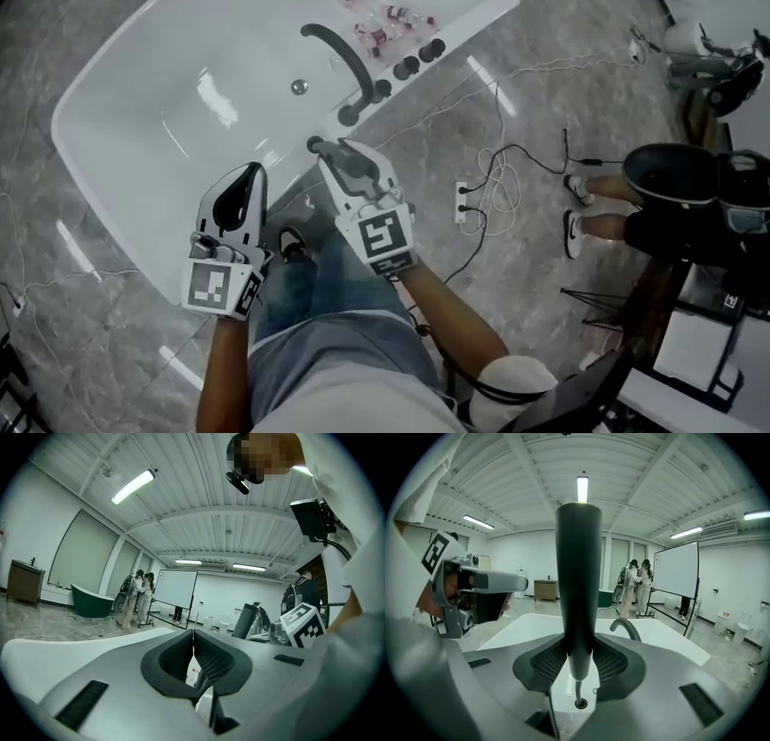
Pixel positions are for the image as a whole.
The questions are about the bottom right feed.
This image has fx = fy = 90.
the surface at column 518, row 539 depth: 4.06 meters
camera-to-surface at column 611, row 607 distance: 3.79 meters
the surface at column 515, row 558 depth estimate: 4.22 meters
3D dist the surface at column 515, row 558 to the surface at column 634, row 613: 6.12 meters
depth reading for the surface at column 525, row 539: 4.07 meters
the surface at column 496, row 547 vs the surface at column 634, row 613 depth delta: 1.10 meters
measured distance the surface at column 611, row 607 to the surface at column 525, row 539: 5.45 meters
